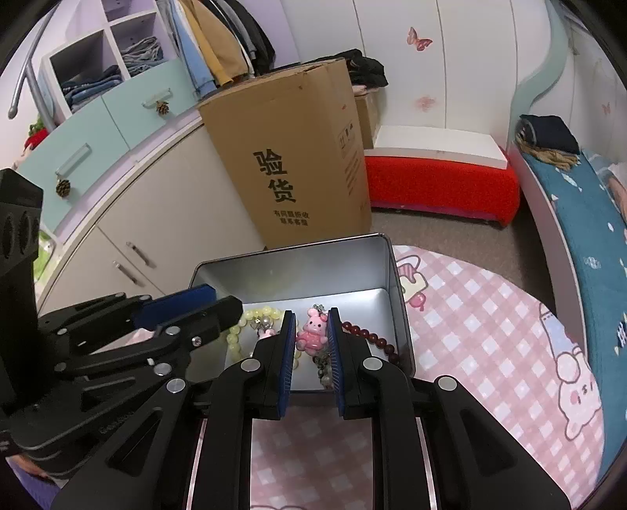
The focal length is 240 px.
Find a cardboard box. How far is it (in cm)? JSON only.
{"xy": [366, 103], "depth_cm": 83.0}
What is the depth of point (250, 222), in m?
1.070
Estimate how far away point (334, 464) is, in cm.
12.1
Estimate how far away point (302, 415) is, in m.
0.150
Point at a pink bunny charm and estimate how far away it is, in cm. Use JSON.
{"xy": [312, 339], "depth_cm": 12.2}
